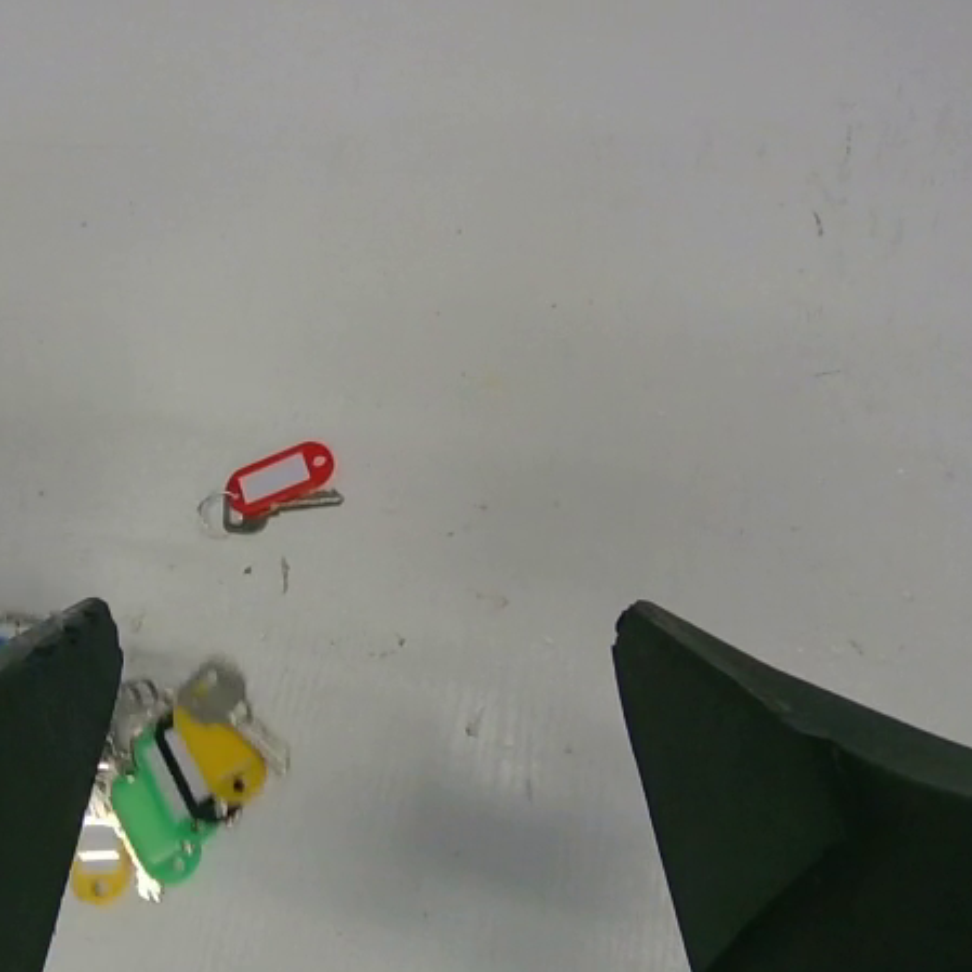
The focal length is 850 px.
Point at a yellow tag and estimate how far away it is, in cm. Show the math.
Location: (230, 765)
Edges: (195, 764), (241, 736)
Span in the image = sqrt((241 - 195)^2 + (764 - 736)^2) = 54 px
Actual span: about 2.1 cm
Depth = focal length * actual span / span in the image = 850 * 2.1 / 54 = 33.1 cm
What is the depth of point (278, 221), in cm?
40.5
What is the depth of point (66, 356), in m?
0.408
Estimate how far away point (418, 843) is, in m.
0.307
